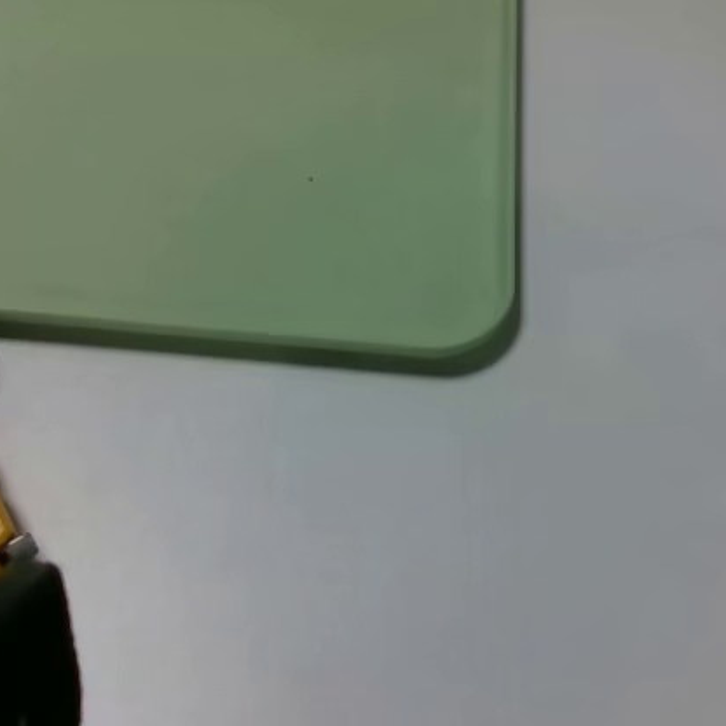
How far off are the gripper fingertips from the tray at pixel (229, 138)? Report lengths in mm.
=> 377
